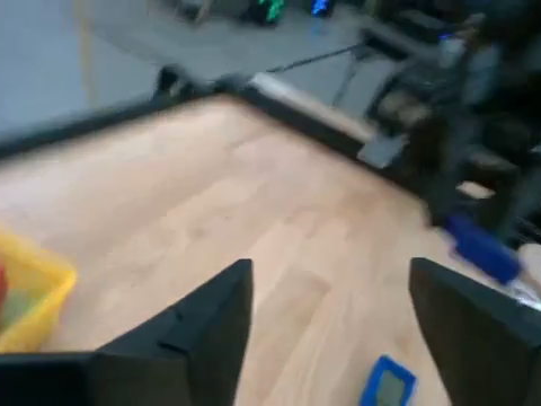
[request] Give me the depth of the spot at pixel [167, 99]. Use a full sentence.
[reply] The spot at pixel [167, 99] sits 57cm from the camera.
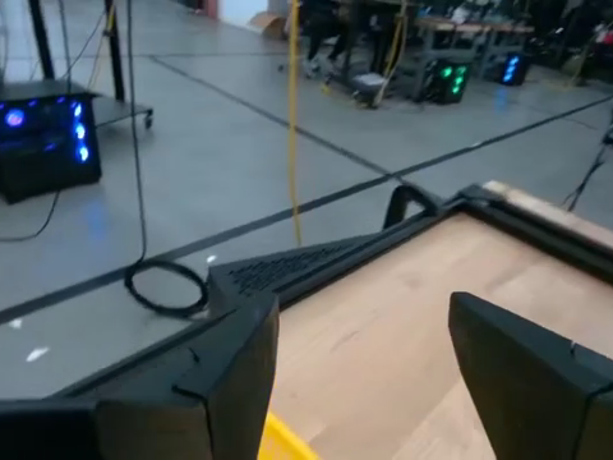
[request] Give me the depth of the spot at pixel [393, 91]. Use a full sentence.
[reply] The spot at pixel [393, 91] sits 449cm from the camera.
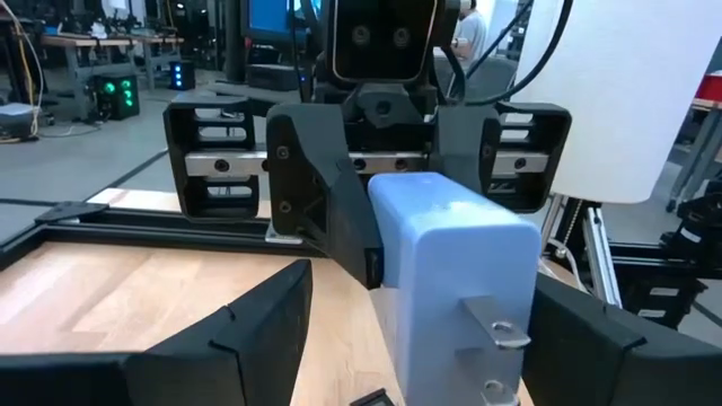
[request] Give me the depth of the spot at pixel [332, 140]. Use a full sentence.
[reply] The spot at pixel [332, 140] sits 14cm from the camera.
